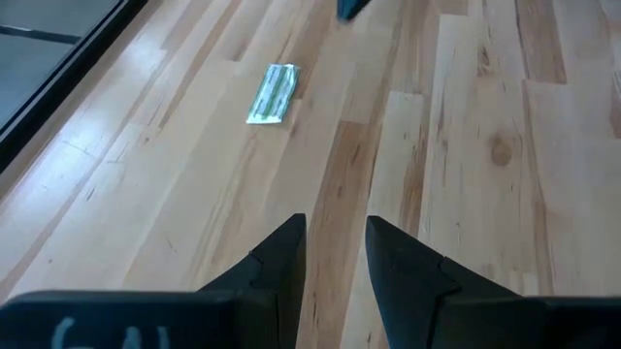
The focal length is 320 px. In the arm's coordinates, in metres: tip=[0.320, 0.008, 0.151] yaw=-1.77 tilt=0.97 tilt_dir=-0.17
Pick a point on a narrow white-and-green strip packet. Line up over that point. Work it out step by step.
Narrow white-and-green strip packet: at (268, 110)
Spot straight below the gripper: (337, 320)
Error right in the image ≈ -0.064 m
Error up in the image ≈ 0.205 m
Image right, in the arm's axes = (cos(yaw), sin(yaw)) = (cos(-1.77), sin(-1.77)) = (-0.198, -0.980)
Image up, in the arm's axes = (-sin(yaw), cos(yaw)) = (0.980, -0.198)
Move = error right × image right + error up × image up = -0.064 × (-0.198, -0.980) + 0.205 × (0.980, -0.198) = (0.214, 0.022) m
Goal = tip + move = (0.320, 0.008) + (0.214, 0.022) = (0.534, 0.030) m
Distance to move = √(0.214² + 0.022²) = 0.215 m
Lined up before the move (within 0.02 m)? 0.215 ≥ 0.02, so no
